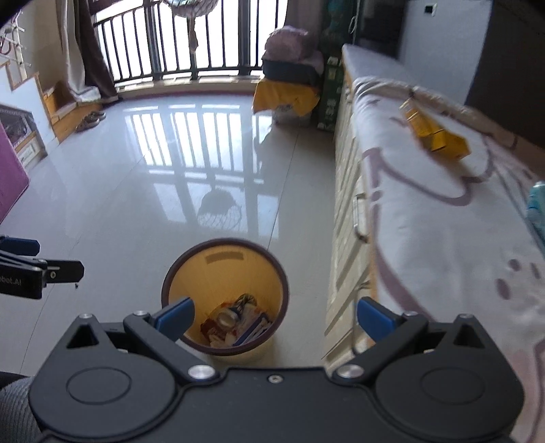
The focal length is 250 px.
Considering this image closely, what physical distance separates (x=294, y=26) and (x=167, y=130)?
1055mm

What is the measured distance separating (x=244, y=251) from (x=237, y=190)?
52.9 cm

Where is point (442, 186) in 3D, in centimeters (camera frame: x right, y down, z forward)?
(17.2, -5.3, 22.4)

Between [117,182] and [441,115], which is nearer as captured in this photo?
[441,115]

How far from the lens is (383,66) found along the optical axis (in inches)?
24.45

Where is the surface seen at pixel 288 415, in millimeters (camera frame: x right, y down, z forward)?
(2, 37, 42)

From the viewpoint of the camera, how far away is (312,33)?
1.19 meters

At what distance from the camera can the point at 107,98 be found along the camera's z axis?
1693 millimetres

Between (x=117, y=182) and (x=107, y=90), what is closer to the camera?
(x=117, y=182)

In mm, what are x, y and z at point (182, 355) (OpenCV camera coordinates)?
(-27, 33, 62)

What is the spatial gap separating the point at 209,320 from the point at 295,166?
79.0cm

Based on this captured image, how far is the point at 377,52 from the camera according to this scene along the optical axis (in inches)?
33.20

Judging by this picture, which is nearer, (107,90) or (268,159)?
(268,159)

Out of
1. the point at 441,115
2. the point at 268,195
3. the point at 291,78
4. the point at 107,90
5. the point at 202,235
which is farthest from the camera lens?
the point at 107,90

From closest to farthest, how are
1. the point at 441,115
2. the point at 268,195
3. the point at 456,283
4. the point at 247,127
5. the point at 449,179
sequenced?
the point at 456,283 < the point at 449,179 < the point at 441,115 < the point at 268,195 < the point at 247,127

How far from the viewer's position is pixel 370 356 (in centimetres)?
6.2

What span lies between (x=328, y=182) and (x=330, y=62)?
644 mm

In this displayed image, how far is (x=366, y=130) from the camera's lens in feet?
1.00

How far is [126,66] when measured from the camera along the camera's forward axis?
1.63 m

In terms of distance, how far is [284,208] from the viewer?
3.139ft

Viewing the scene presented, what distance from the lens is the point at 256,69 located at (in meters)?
1.66

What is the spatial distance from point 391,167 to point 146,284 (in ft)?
2.52

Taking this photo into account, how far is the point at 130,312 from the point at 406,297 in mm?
772
